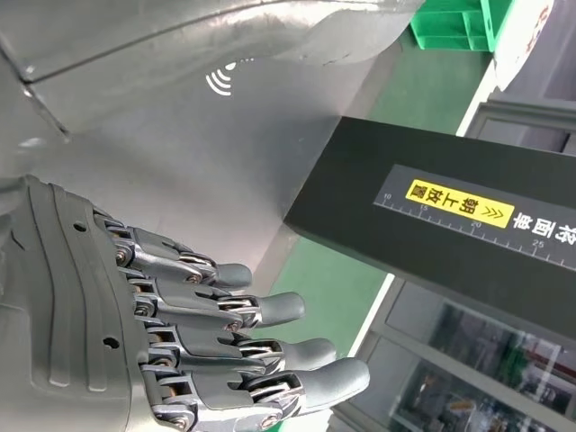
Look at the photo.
Query: Report the depth value at the point at (538, 309).
Result: 285 mm
Query: Identify whichever of the point at (562, 245) and the point at (419, 241) lies farther from the camera.
Result: the point at (419, 241)
Query: Checking: how far is the point at (572, 226) from my camera right now?
Result: 298 mm
Query: The point at (572, 226) to the point at (364, 220), how far?
Result: 170 mm
Query: How much farther into the scene does the point at (364, 220) lie than the point at (439, 271)?
Result: 57 mm
Query: what is distance of the point at (352, 239) to the camera
Result: 385 mm
Query: Judging from the image, how far is the point at (419, 241) from the point at (439, 271)?
Result: 33 mm
